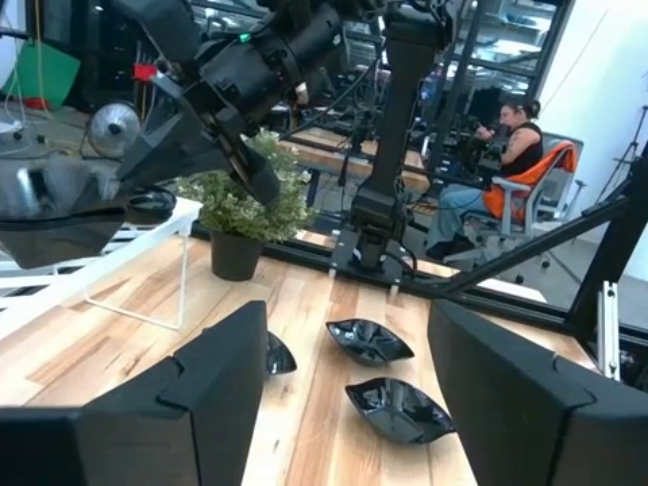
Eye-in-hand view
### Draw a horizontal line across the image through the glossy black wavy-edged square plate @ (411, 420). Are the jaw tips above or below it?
above

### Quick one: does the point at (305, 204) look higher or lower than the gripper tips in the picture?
higher

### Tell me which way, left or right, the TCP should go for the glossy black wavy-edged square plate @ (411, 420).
right

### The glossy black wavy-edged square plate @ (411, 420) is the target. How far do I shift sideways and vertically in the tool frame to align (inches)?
right 3.4 / down 9.7

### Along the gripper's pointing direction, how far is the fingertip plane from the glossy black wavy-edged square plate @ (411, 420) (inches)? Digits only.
9.6

